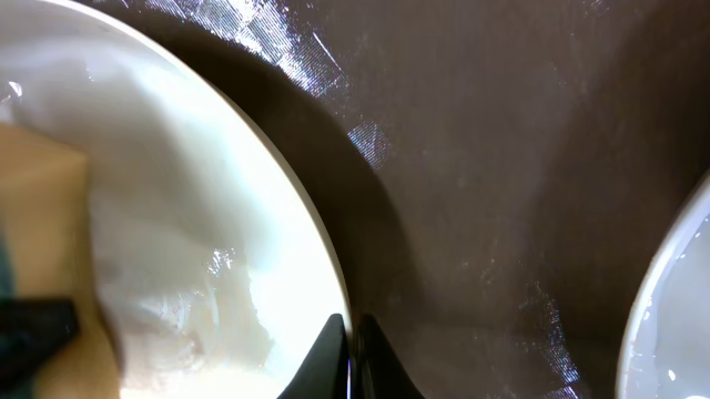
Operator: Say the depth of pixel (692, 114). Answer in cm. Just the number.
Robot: 7
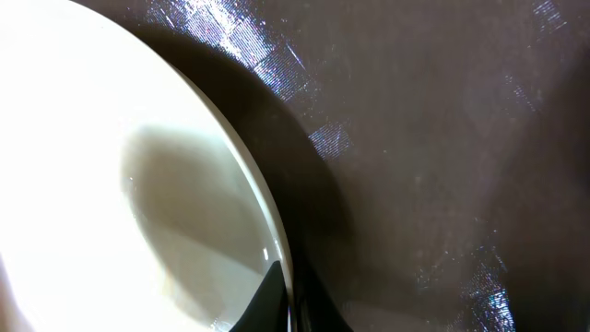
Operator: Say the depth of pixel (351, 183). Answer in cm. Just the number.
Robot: 9
